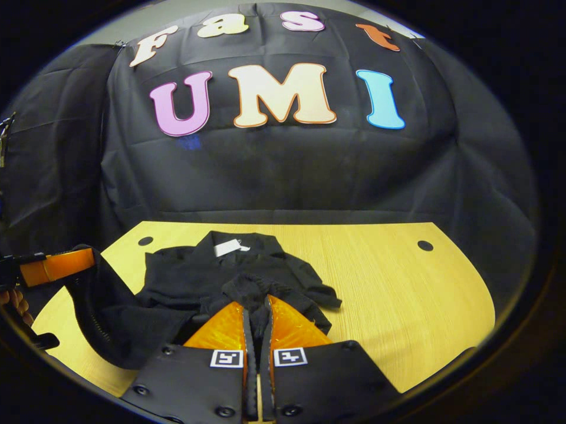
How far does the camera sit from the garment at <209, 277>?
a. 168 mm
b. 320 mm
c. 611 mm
b. 320 mm
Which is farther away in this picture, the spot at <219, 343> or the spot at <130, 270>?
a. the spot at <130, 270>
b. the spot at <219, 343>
a. the spot at <130, 270>
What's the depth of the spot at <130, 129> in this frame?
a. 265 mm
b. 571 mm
b. 571 mm
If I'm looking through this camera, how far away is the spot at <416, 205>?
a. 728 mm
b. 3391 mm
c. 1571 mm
a. 728 mm
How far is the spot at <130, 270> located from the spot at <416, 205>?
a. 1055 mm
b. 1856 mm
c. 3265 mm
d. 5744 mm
a. 1055 mm
